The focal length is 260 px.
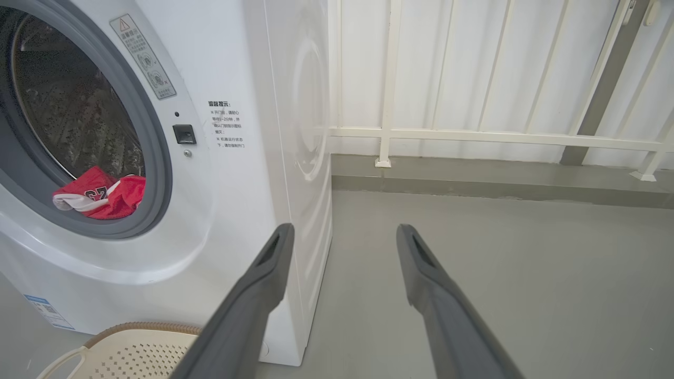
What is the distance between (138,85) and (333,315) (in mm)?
534

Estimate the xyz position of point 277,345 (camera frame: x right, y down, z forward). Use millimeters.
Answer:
(-87, 254, 409)

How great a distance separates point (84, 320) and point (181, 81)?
555 millimetres

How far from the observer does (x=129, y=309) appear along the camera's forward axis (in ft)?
1.42

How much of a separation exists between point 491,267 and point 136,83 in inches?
31.94

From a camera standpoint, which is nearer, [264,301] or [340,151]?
[264,301]

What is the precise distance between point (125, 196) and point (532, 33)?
1.25 metres

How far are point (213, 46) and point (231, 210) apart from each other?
16.8 centimetres

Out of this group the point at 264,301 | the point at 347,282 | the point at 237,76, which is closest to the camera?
the point at 264,301

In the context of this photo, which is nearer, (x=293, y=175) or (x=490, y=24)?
(x=293, y=175)

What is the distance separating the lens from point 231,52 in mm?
218

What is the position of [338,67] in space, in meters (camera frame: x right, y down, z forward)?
(0.023, -0.435, 0.938)

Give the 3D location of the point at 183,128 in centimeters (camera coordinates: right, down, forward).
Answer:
(-16.0, -6.3, 27.6)

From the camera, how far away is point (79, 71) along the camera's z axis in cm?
49.2

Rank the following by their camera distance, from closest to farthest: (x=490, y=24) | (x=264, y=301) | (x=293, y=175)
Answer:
(x=264, y=301) → (x=293, y=175) → (x=490, y=24)

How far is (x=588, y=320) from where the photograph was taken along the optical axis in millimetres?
516

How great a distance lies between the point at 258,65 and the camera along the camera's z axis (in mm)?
236

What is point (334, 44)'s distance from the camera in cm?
90.7

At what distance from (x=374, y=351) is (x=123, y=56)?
588 mm

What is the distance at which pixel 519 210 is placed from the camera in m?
0.88

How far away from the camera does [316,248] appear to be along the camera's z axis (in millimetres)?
531

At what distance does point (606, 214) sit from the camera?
834 millimetres

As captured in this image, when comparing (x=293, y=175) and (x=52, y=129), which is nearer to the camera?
(x=293, y=175)
